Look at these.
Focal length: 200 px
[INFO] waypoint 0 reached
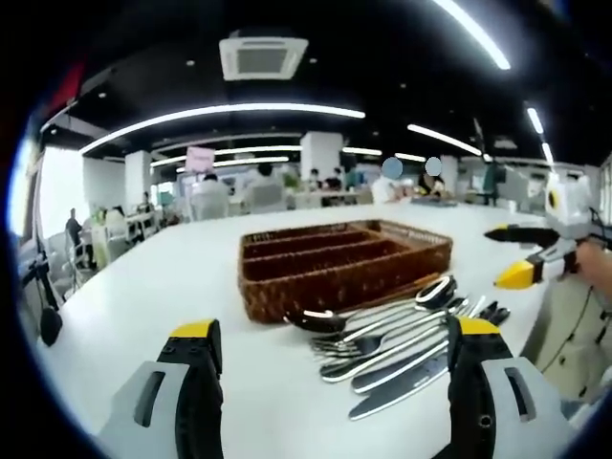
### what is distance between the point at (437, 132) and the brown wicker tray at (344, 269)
Approx. 196.5 inches

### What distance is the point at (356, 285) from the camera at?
Approx. 9.5 inches

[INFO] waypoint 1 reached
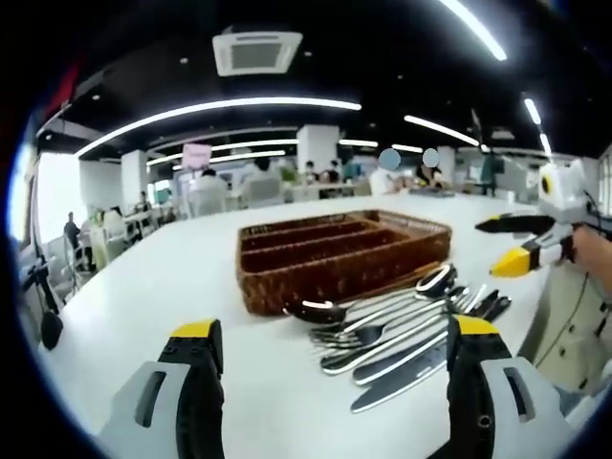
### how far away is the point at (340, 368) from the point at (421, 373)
Approx. 2.5 inches

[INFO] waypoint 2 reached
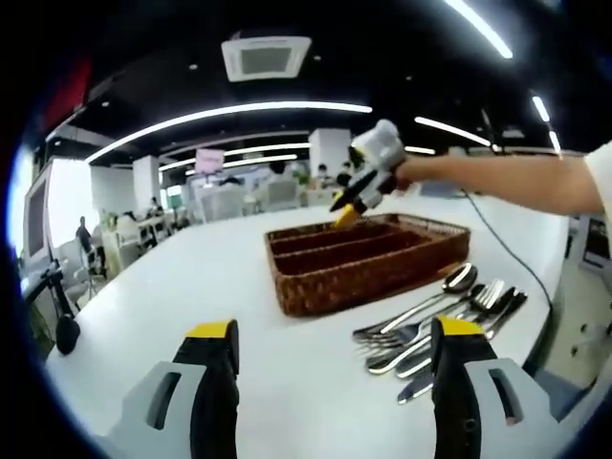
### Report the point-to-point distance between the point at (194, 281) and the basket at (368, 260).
Approx. 12.2 inches

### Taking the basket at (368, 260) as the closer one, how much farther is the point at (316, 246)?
Approx. 6.1 inches

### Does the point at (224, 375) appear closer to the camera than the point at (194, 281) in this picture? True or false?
True

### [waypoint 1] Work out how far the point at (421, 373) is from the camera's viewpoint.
Approx. 4.6 inches

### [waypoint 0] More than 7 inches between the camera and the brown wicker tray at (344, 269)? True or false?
True

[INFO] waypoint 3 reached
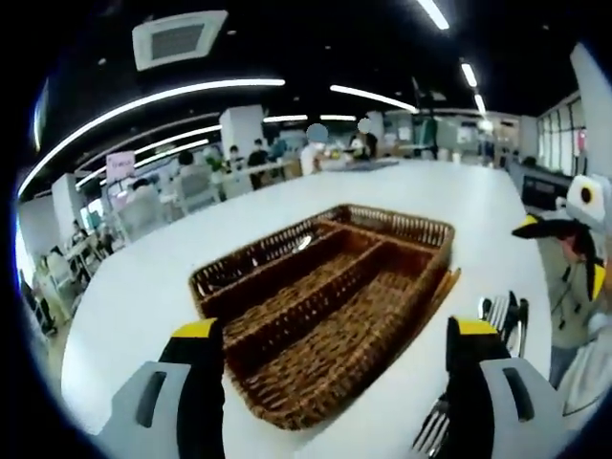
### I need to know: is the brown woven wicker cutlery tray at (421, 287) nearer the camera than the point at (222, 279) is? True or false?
True

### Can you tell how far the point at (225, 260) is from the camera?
Approx. 11.5 inches

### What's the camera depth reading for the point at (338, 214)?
Approx. 17.6 inches

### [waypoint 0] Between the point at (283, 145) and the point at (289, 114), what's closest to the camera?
The point at (289, 114)

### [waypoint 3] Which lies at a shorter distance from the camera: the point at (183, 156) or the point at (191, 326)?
The point at (191, 326)

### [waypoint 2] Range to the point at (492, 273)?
Approx. 9.3 inches

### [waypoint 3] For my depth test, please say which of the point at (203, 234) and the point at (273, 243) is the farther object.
The point at (203, 234)

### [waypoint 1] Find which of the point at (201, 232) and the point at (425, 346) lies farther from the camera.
The point at (201, 232)

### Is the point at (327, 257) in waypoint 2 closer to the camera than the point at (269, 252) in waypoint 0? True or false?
True

